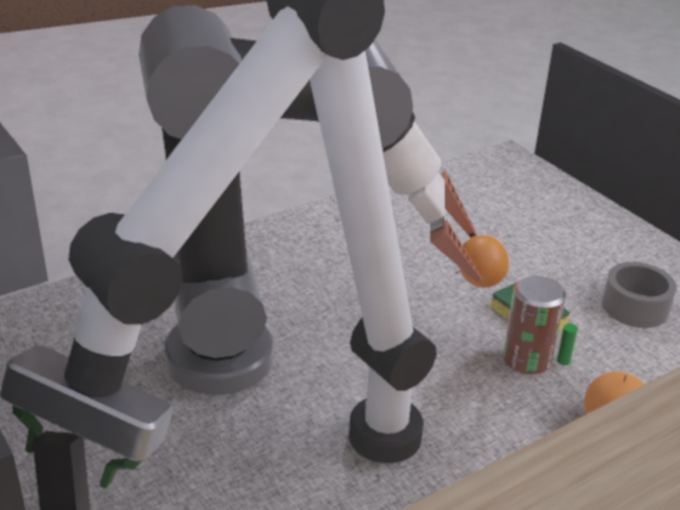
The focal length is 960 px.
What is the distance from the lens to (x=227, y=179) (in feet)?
2.616

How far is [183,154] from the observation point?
2.574ft

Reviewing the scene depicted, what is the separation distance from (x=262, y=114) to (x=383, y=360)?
0.373m

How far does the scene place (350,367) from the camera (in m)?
1.282

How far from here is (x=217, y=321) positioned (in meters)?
1.171

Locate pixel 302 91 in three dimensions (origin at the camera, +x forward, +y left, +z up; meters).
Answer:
(1.063, 0.041, 0.180)

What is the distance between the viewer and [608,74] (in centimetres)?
169.8

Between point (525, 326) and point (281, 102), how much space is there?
57.2 centimetres

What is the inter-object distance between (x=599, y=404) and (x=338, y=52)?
0.597 meters

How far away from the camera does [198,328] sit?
117.0 centimetres

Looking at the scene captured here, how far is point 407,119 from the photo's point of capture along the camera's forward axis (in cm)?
110.5

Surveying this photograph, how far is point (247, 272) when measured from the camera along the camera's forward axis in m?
1.199

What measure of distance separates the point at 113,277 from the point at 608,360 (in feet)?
2.579

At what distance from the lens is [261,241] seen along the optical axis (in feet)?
4.999

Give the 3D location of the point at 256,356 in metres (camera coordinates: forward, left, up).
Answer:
(1.240, 0.107, -0.131)

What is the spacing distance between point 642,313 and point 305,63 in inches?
30.42

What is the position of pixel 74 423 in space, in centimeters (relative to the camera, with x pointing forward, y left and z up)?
(82.6, 22.8, -14.4)

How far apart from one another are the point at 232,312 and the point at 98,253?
39.9cm
